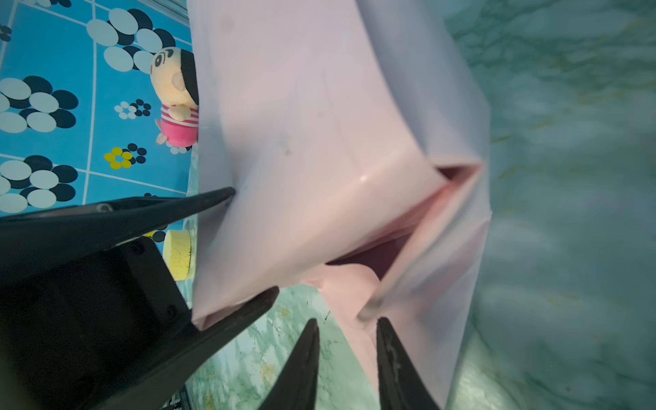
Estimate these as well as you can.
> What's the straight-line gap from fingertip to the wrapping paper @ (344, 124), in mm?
81
